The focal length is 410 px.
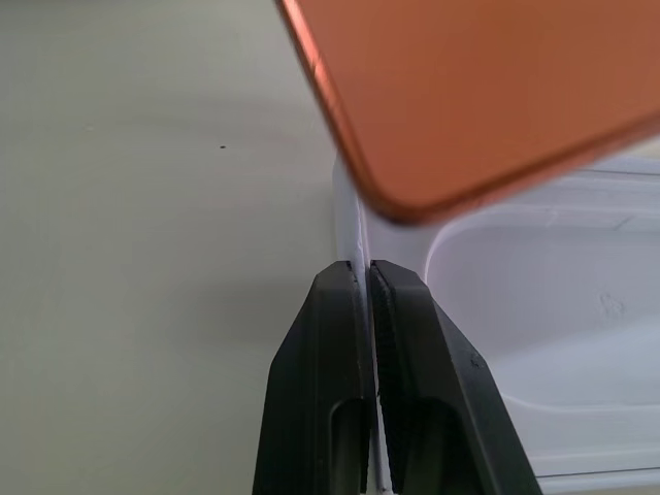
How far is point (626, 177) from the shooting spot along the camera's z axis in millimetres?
132

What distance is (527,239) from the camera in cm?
12.6

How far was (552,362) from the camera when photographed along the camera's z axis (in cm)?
11.6

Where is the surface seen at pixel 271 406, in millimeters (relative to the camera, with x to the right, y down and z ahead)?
(-8, 24, 61)

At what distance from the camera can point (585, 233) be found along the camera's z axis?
0.431 feet

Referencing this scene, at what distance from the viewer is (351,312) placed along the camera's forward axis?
7.0cm

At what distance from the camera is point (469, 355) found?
65 millimetres

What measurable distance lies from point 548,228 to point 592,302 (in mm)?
26

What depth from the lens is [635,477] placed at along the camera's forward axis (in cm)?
10.6

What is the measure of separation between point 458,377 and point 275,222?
7.8 centimetres

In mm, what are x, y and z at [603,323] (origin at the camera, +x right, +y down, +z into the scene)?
(85, 23, 123)

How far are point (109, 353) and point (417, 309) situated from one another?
0.08 meters

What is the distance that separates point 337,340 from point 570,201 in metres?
0.10

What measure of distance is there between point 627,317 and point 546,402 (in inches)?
1.64

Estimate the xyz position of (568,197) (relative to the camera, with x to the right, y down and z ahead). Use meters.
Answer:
(0.078, -0.016, 0.129)

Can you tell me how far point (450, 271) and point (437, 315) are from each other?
0.163ft

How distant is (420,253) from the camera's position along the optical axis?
117mm

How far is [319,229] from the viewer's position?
0.404 feet
